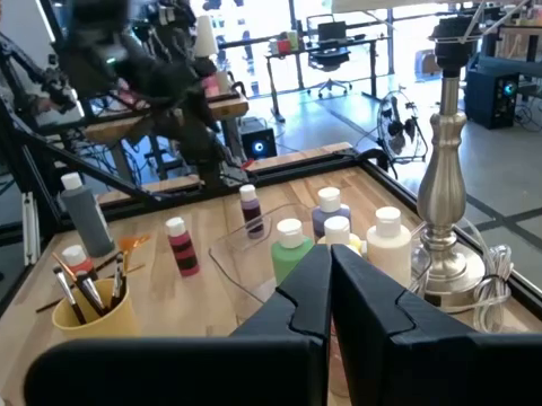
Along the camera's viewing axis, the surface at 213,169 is 86.3 cm out.
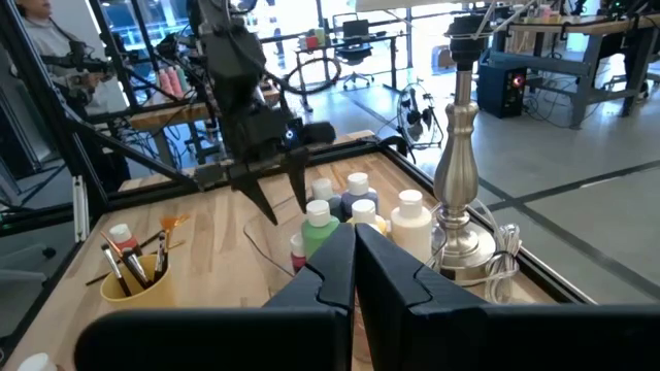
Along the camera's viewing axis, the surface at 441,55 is 465.4 cm out.
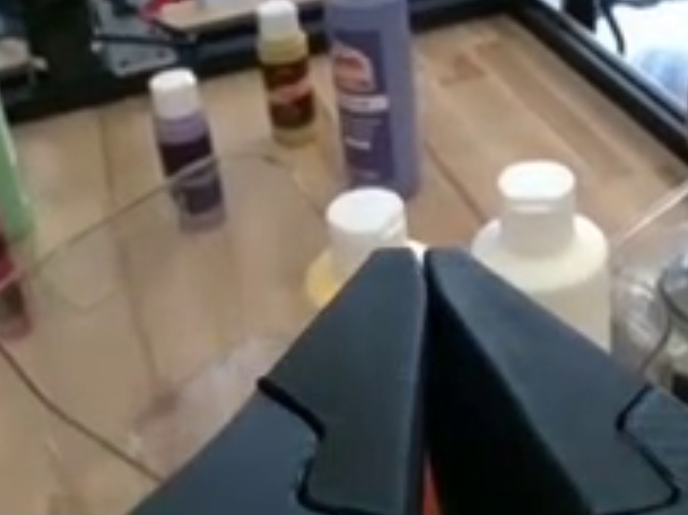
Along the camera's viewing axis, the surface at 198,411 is 55.7 cm out.
